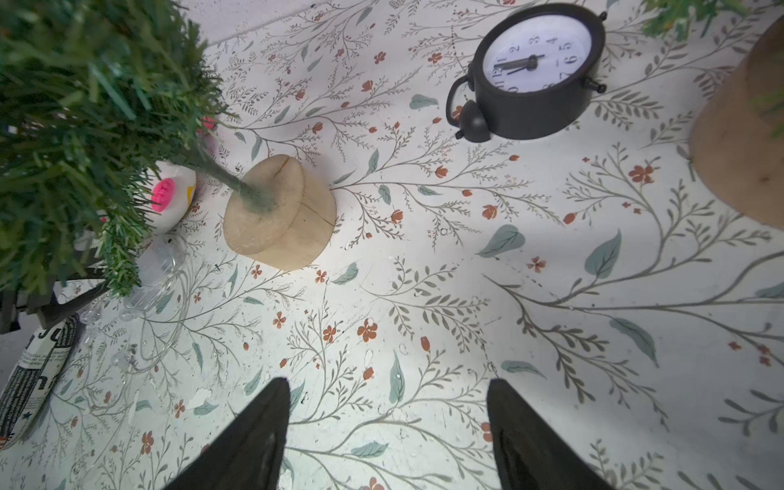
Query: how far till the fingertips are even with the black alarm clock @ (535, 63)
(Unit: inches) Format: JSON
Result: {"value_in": 7.0}
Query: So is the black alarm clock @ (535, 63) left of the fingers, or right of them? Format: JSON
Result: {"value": "right"}
